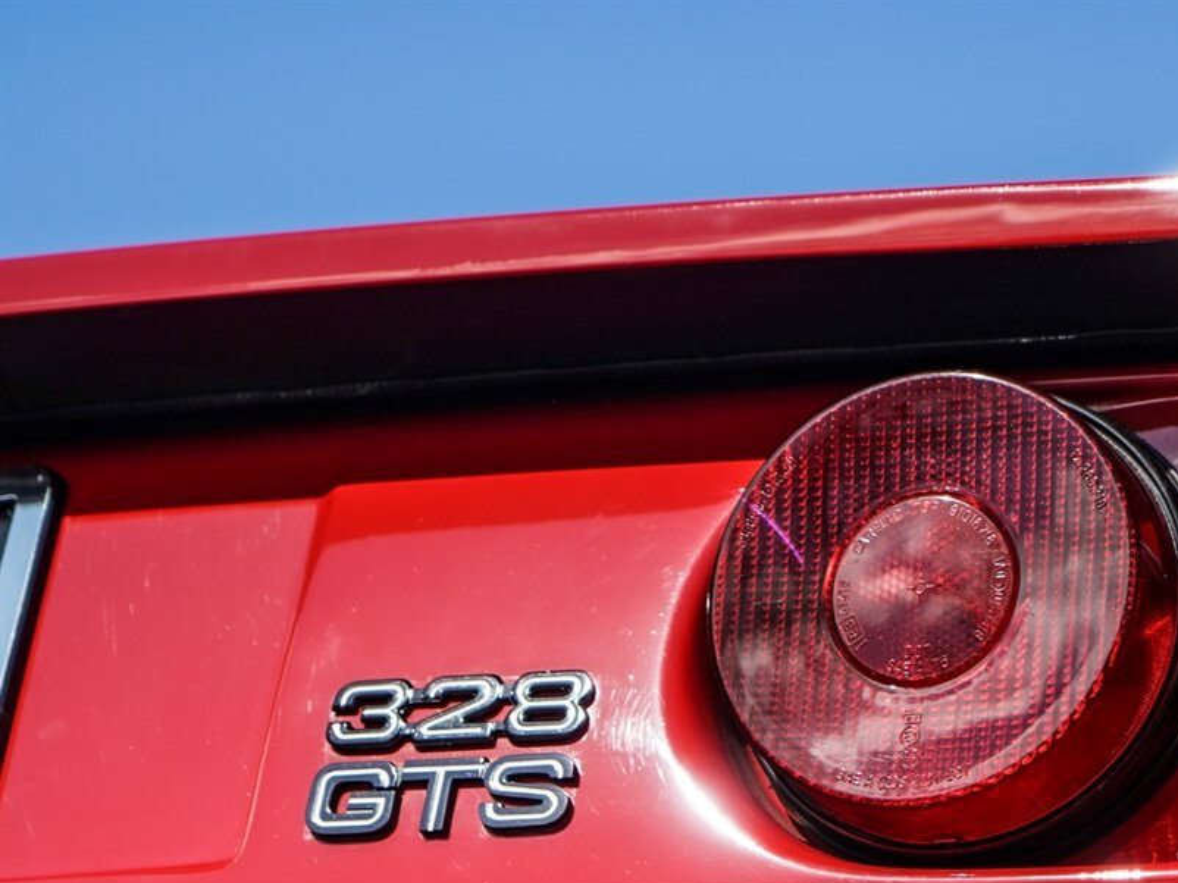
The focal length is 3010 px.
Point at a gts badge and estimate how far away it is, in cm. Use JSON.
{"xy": [450, 730], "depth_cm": 87.6}
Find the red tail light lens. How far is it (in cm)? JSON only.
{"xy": [955, 616], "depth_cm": 82.8}
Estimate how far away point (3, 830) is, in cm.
91.8
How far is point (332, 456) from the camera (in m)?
0.948
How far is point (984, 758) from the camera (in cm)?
82.3
